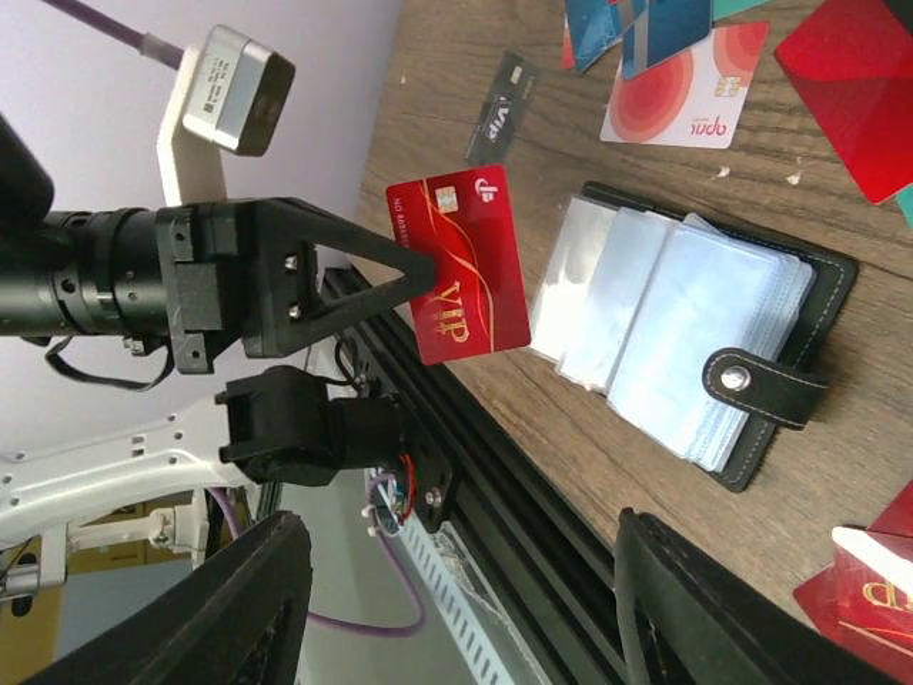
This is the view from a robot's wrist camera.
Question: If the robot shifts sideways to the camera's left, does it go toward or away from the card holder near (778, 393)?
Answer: away from

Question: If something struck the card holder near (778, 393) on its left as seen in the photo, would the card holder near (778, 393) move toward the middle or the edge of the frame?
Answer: the edge

